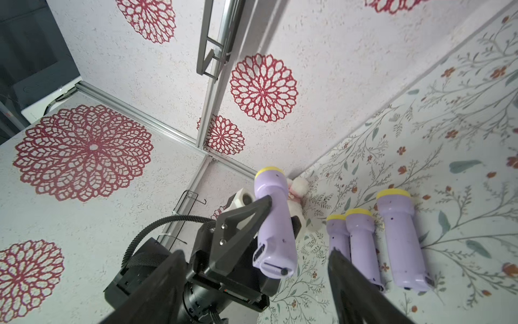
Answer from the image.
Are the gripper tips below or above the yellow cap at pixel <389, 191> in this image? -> below
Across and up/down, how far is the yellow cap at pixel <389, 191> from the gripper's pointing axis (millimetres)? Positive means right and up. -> +206, -82
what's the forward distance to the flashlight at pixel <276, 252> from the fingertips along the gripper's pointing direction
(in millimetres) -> 39
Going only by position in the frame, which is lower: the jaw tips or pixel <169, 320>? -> pixel <169, 320>
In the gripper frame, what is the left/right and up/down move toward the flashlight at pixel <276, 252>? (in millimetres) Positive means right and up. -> +15, -43
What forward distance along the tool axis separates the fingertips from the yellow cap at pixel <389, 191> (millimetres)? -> 171
